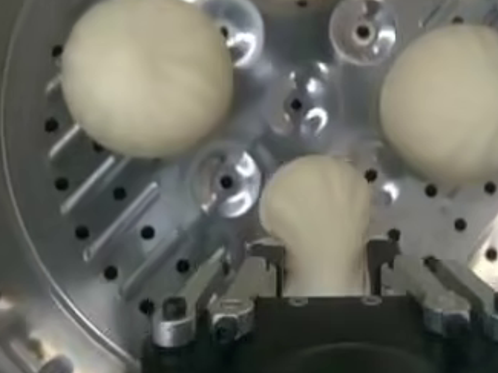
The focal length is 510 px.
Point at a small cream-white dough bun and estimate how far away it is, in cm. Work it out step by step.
Position in the image: (147, 72)
Opposite edges: (62, 75), (232, 75)
Apparent size = 232 - 62 = 170 px
Actual size ~ 6.8 cm
Depth = focal length * actual size / apparent size = 510 * 6.8 / 170 = 20.4 cm
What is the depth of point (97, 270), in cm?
23.3
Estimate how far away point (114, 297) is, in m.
0.23
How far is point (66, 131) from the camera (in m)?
0.24
